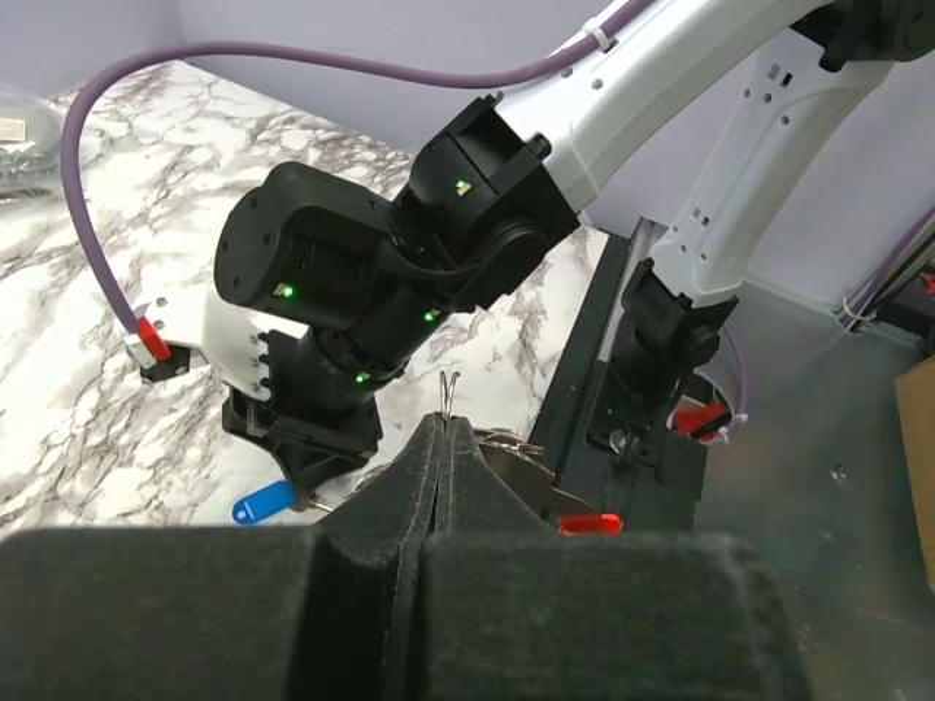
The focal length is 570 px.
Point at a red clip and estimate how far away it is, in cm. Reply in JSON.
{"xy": [151, 339], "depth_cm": 29.4}
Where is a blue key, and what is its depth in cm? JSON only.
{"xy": [271, 500], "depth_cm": 42.2}
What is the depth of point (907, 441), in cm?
58.6
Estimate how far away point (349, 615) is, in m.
0.048
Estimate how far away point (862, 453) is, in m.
0.589
